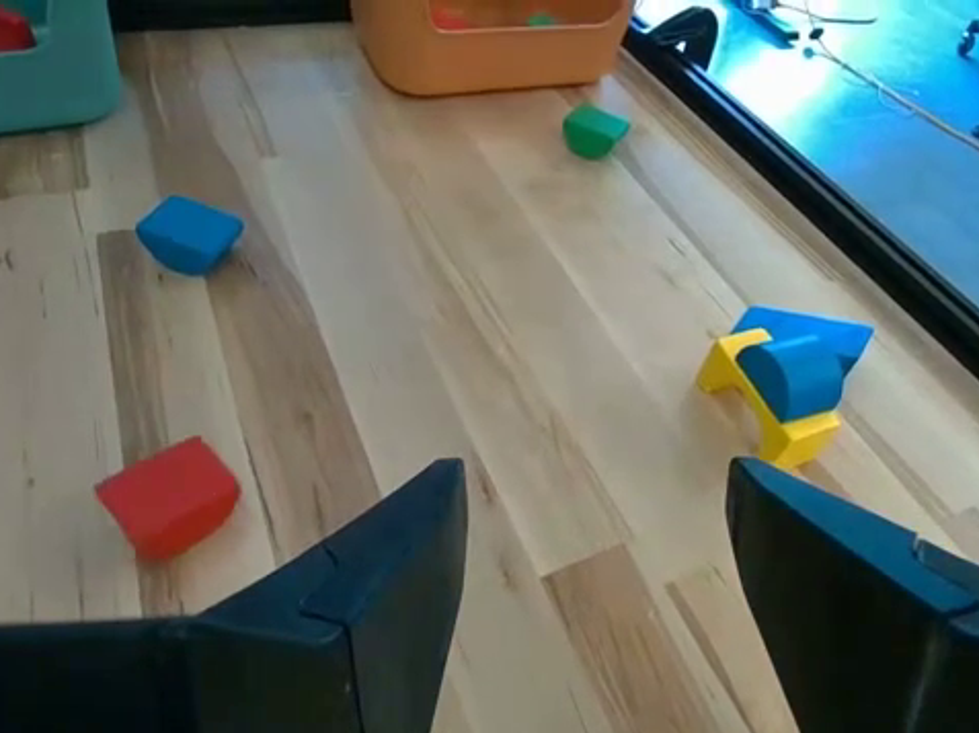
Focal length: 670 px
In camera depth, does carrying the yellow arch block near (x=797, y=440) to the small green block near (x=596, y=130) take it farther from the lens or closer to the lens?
Farther.
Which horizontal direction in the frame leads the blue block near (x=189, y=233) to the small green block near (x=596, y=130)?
Right.
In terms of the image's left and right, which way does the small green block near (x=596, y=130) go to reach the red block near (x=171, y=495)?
Left.
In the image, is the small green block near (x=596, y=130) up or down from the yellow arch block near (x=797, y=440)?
Up.
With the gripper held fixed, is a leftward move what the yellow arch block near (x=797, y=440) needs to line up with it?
Yes.
